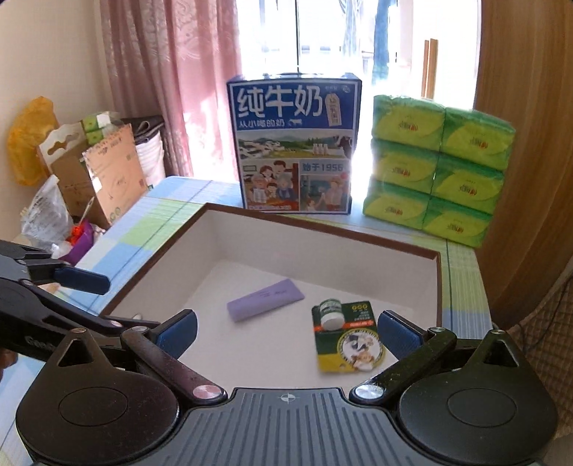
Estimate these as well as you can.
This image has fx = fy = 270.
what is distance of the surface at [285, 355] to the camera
approx. 33.4 centimeters
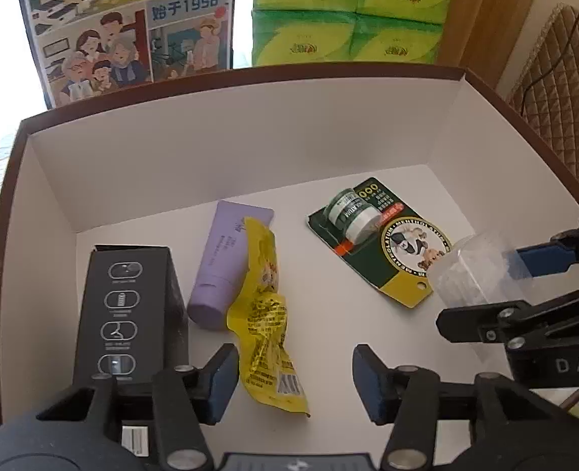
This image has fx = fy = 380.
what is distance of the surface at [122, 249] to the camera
approx. 17.8 centimeters
